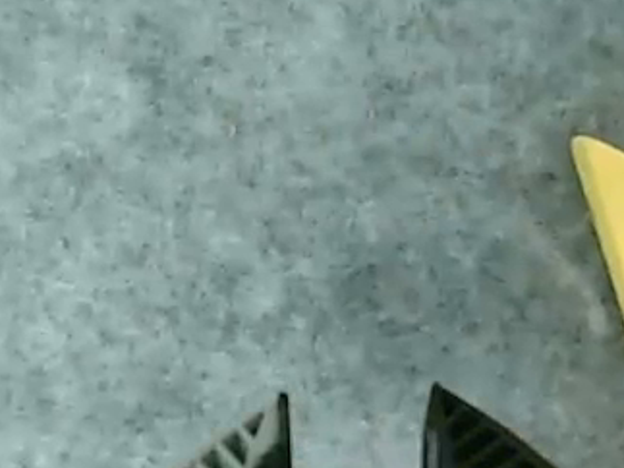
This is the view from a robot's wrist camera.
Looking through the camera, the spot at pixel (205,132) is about 0.14 m away.
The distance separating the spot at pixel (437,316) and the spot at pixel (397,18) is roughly 0.05 m.
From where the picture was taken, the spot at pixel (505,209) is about 0.14 m away.
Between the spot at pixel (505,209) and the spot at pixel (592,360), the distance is 0.03 m.
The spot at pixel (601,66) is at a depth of 0.14 m.
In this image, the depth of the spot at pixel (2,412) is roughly 0.15 m.
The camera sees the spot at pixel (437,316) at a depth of 0.14 m.
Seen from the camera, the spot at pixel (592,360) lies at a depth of 0.14 m.
